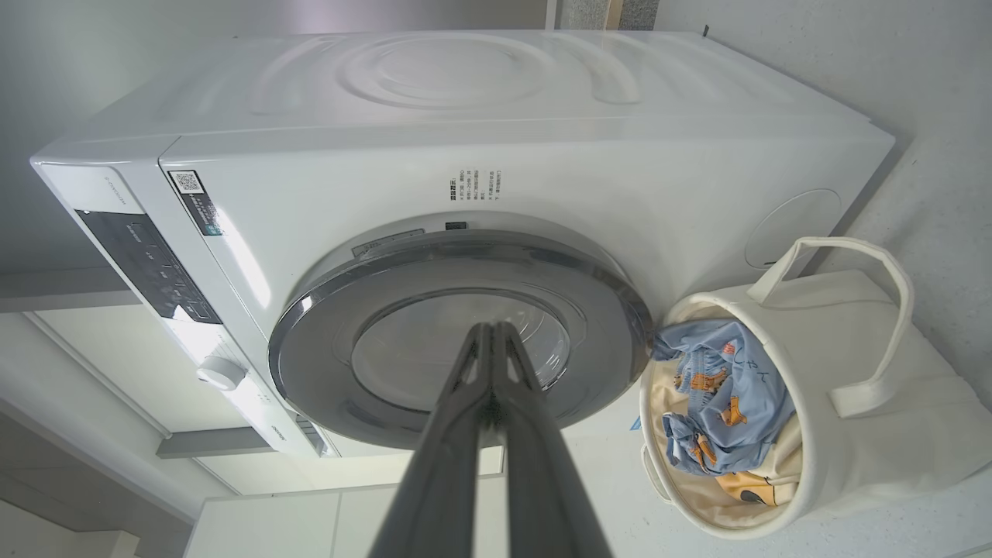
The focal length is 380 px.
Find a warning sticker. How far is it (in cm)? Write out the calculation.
Pixel: (477, 184)
Edges: (448, 184), (502, 184)
Span in pixels = 502 − 448 = 54 px
Actual span ≈ 5.0 cm
Depth = focal length × actual span / span in pixels = 380 × 5.0 / 54 = 35.2 cm
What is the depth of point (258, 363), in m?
0.502
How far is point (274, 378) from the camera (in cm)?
45.5
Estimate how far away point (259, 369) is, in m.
0.512
